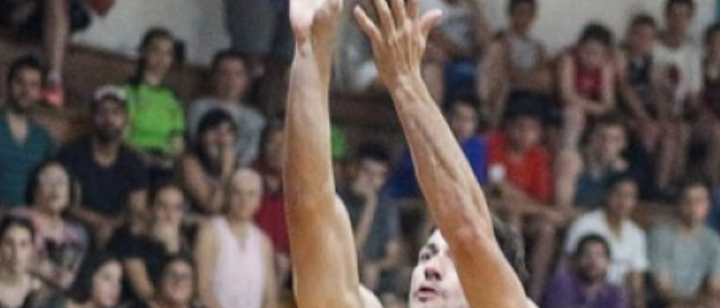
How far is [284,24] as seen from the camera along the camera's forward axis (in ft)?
40.7

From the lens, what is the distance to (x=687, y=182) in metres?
12.5

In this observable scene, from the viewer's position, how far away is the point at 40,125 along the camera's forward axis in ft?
35.8

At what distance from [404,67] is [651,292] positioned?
7353 millimetres

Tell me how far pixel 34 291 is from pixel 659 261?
382cm

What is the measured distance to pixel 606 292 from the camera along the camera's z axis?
462 inches

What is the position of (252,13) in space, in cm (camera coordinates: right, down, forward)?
(-54, -71, 1236)

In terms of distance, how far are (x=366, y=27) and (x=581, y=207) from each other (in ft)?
24.6

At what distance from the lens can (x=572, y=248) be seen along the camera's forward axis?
11.9 metres

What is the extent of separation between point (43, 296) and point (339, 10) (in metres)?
4.51

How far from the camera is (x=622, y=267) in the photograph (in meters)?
12.1

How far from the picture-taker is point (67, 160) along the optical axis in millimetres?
10826

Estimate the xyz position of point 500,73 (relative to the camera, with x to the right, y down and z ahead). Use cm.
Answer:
(73, -42, 1274)

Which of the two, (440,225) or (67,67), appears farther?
(67,67)

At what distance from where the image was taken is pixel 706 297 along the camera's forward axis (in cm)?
1236

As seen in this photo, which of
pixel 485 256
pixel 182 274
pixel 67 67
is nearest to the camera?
pixel 485 256

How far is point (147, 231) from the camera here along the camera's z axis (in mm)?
10554

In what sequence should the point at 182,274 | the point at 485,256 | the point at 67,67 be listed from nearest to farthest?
the point at 485,256, the point at 182,274, the point at 67,67

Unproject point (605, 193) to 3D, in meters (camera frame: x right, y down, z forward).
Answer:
(1.24, 0.20, 12.49)

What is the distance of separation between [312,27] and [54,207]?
17.4 feet

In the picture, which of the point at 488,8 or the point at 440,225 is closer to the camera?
the point at 440,225

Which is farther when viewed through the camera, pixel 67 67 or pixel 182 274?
pixel 67 67

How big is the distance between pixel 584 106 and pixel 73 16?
9.04ft
